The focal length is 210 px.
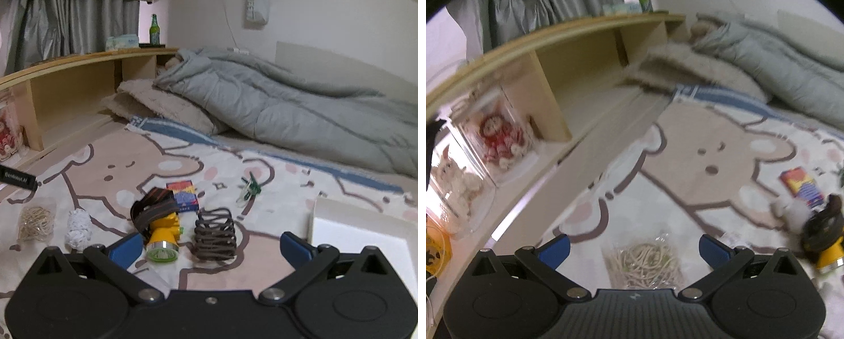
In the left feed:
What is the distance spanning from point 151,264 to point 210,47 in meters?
1.029

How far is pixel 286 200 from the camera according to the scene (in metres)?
0.438

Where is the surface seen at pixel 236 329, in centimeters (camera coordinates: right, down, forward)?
(0.7, 3.9, 4.1)

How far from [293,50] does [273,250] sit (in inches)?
44.07

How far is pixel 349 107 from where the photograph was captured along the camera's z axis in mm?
692

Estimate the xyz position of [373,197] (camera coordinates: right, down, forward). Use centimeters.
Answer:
(44.2, 6.8, 43.9)

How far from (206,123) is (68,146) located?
1.654ft

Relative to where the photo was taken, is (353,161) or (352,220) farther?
(353,161)

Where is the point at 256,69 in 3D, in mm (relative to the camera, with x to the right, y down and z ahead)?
(215, -467, 885)

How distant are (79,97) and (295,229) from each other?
1.084 meters

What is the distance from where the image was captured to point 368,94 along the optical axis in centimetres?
80.3

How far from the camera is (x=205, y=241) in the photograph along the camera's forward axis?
11.72 inches

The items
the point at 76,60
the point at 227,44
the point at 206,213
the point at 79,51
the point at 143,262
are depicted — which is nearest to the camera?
the point at 143,262

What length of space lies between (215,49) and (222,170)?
733mm

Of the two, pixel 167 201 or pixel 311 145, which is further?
pixel 311 145

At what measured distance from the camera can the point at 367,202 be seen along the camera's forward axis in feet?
1.388

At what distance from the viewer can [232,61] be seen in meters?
0.895

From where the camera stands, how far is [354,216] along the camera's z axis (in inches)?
13.76

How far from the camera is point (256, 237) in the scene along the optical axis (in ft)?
1.138

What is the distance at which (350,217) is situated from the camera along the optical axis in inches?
13.89

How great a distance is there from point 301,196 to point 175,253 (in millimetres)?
307

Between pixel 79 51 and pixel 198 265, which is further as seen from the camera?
pixel 79 51

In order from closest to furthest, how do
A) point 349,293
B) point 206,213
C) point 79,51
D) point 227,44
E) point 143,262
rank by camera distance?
point 349,293, point 143,262, point 206,213, point 79,51, point 227,44
